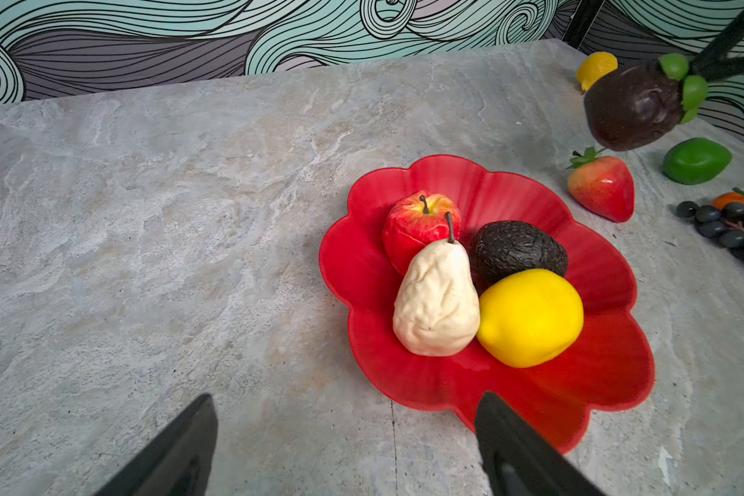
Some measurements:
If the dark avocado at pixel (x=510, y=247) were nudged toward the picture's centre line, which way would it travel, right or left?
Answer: Left.
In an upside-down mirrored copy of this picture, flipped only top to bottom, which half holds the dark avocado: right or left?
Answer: Right.
